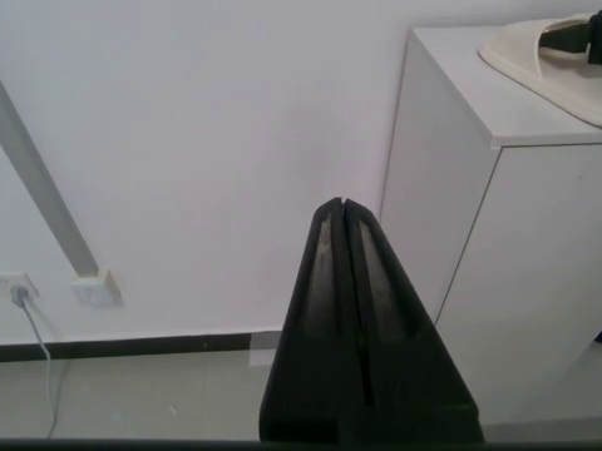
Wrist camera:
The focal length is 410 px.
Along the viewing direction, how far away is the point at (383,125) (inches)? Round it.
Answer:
23 inches.
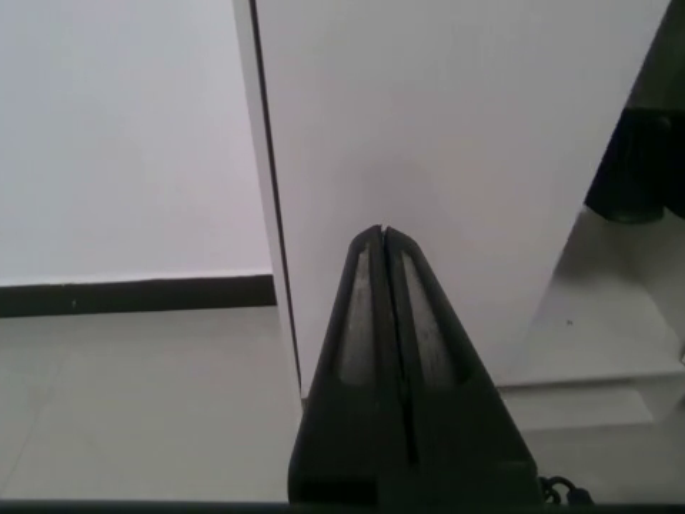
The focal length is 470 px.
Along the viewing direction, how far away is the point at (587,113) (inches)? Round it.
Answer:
11 inches.
